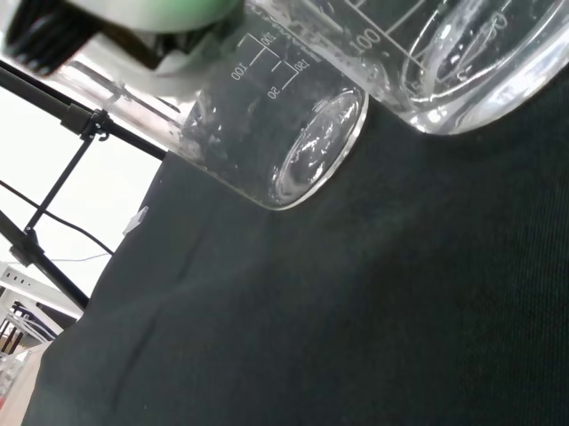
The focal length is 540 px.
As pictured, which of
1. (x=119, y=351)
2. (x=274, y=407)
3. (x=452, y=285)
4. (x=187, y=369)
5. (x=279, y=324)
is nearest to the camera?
(x=452, y=285)

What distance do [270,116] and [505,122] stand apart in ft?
0.304

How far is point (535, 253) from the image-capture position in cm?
9.8

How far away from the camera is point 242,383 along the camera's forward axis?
0.530 ft

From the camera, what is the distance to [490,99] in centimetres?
12.6

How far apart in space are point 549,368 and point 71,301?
679 mm

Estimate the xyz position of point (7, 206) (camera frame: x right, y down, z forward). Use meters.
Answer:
(-0.427, -0.012, 0.838)

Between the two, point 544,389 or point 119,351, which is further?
point 119,351

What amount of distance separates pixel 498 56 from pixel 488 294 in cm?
5.4

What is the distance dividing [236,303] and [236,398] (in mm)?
44

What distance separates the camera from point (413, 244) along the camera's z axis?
0.423 ft

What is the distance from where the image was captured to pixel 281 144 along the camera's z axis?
203 mm

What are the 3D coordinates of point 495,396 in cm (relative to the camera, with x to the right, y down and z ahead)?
(3.4, 3.0, 9.0)

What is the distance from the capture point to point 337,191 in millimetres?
179

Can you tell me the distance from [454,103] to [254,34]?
8.2cm

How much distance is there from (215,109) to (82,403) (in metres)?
0.197

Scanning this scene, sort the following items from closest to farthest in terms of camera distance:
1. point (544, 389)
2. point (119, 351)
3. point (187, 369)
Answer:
point (544, 389) < point (187, 369) < point (119, 351)

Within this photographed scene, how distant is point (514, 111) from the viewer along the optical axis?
12.5 centimetres

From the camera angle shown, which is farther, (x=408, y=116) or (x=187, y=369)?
(x=187, y=369)

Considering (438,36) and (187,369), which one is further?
(187,369)

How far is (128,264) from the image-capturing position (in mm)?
407

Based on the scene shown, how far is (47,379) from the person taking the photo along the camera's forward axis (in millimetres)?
413

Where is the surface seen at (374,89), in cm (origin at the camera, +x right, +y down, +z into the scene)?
(2.2, -3.2, 13.8)
